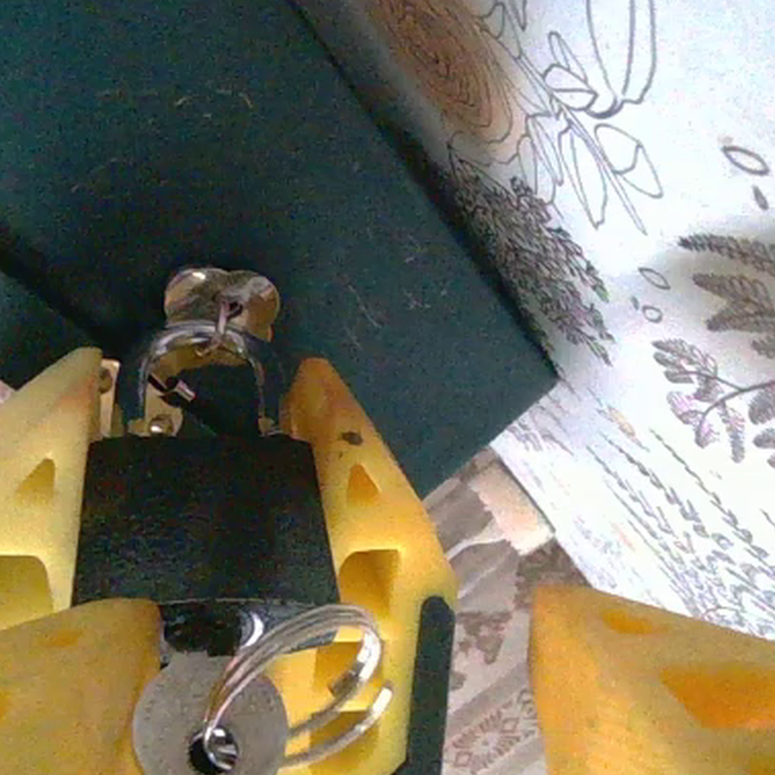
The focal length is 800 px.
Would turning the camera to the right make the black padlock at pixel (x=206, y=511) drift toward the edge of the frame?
yes
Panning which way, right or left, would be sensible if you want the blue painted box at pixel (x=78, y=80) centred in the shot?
left
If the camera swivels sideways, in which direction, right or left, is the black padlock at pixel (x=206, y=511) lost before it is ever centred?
right
